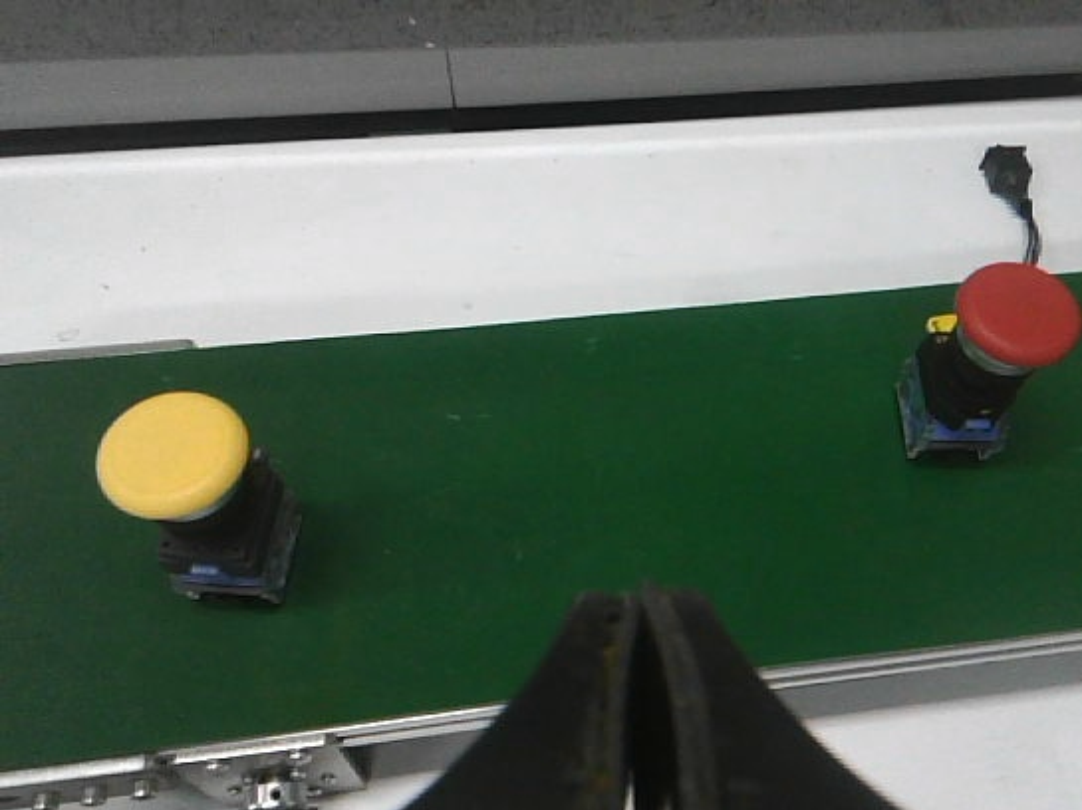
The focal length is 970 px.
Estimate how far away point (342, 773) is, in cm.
32.9
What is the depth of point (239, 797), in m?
0.317
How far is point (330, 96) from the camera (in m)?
0.499
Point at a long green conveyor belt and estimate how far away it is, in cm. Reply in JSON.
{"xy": [483, 475], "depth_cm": 34.3}
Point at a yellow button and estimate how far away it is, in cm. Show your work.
Pixel: (173, 451)
Edges: (172, 394), (172, 519)
Size in the image = 519 - 394 = 125 px
True size: about 3.5 cm
Depth = focal length * true size / size in the image = 970 * 3.5 / 125 = 27.2 cm
